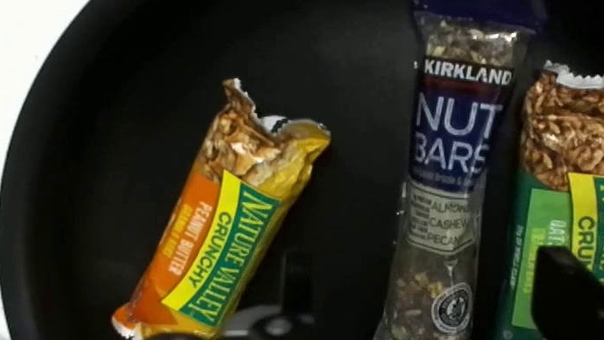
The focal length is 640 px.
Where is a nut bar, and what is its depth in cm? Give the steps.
Position in the image: (258, 151)
Edges: (175, 205), (264, 252)
Apparent span = √((264 − 175)² + (252 − 205)²) = 101 px
Physical span ≈ 4.0 cm
Distance from the camera = focal length × physical span / apparent span = 640 × 4.0 / 101 = 25.3 cm
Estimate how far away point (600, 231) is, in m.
0.22
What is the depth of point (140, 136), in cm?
26.2
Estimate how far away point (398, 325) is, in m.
0.25
